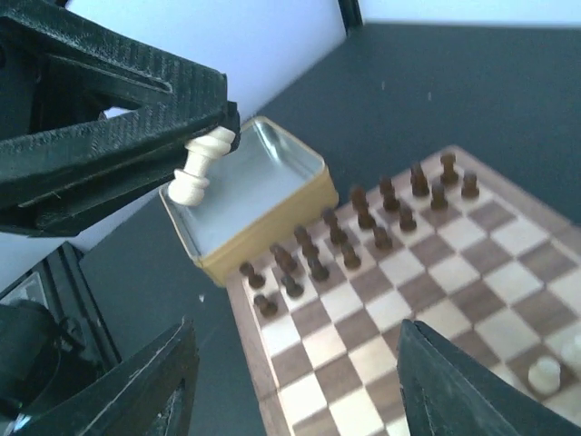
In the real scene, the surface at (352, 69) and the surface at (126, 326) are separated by 538mm, point to point.
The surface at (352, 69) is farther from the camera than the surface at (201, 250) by 160mm.
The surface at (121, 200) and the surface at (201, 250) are 339mm apart.
